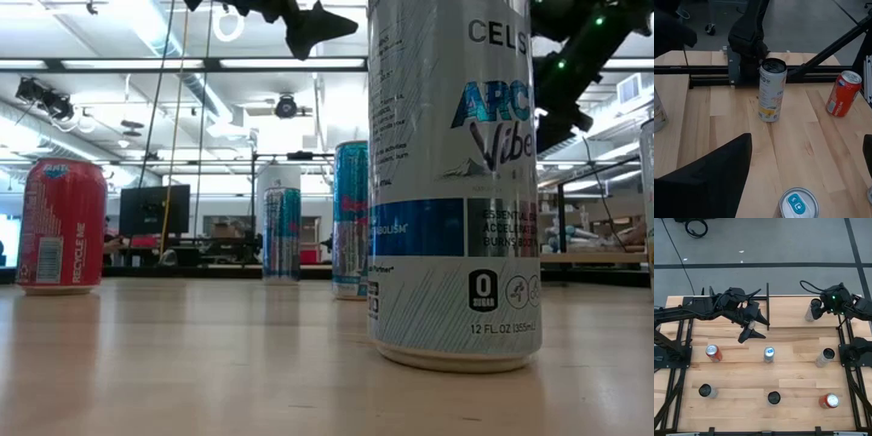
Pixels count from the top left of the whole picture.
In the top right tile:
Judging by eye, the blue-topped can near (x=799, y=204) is 0.241m from the camera.
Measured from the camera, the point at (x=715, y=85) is 0.598m away.
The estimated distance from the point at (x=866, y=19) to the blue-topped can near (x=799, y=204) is 0.519m.
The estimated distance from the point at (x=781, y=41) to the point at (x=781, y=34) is 0.219m.
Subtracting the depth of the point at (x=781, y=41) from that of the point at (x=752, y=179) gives -2.101m.
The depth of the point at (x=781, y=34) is 2.659m.
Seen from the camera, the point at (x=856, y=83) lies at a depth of 0.455m.
